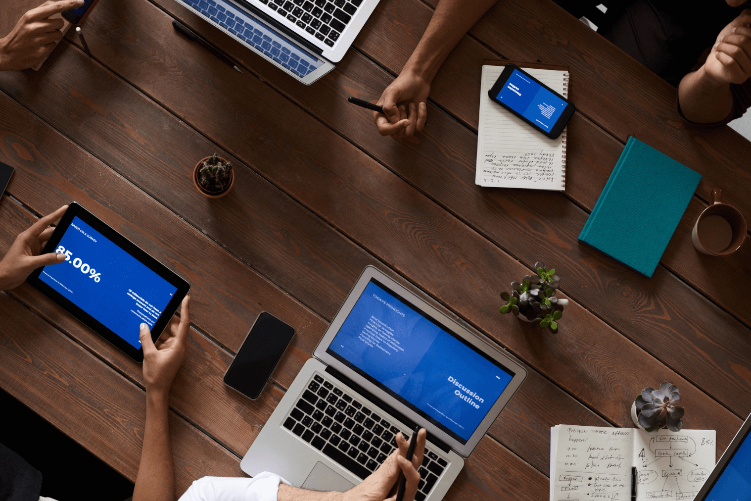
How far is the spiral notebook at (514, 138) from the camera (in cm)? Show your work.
Edge pixels: (524, 66), (525, 188)
Real size ≈ 29.8 cm
Size in pixels = √((525 − 524)² + (188 − 66)²) = 122 px
Focal length ≈ 580 px
Distance = focal length × real size / size in pixels = 580 × 29.8 / 122 = 141.7 cm
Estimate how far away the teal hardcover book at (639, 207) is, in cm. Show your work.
Edge pixels: (666, 155), (613, 258)
Real size ≈ 28.0 cm
Size in pixels = √((666 − 613)² + (258 − 155)²) = 116 px
Distance = focal length × real size / size in pixels = 580 × 28.0 / 116 = 140.0 cm
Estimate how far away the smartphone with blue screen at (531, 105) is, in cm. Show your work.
Edge pixels: (497, 77), (567, 123)
Real size ≈ 20.1 cm
Size in pixels = √((567 − 497)² + (123 − 77)²) = 84 px
Distance = focal length × real size / size in pixels = 580 × 20.1 / 84 = 138.8 cm
